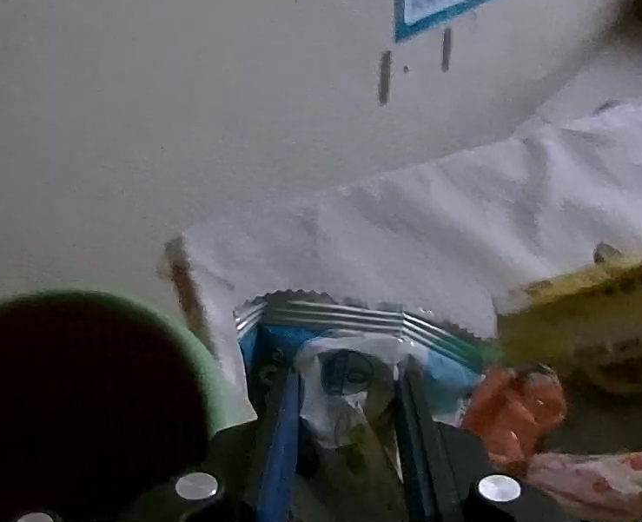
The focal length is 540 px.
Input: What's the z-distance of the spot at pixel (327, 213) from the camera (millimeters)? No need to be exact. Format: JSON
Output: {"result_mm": 376}
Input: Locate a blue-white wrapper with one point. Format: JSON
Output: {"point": [347, 436]}
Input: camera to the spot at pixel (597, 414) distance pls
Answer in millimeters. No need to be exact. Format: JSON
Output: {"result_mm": 251}
